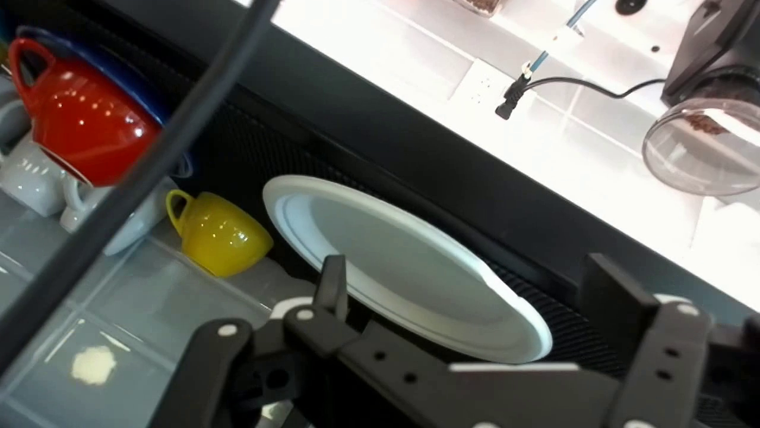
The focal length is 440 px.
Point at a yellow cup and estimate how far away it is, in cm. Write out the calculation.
Location: (225, 238)
Opposite edges: (166, 197), (255, 263)
Size in pixels = √((255 − 166)² + (263 − 197)²) = 111 px
Real size ≈ 11.2 cm
Distance = focal length × real size / size in pixels = 440 × 11.2 / 111 = 44.4 cm
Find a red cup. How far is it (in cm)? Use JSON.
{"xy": [89, 125], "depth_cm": 28.2}
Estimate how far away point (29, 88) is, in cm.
28.9
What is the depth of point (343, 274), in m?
0.142
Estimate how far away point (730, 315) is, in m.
0.242
